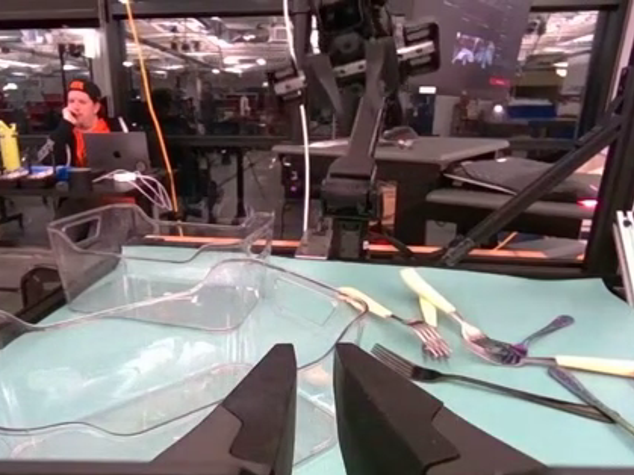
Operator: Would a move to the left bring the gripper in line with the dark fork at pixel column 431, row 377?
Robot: No
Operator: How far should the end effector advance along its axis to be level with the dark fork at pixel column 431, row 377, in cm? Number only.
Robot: 30.3
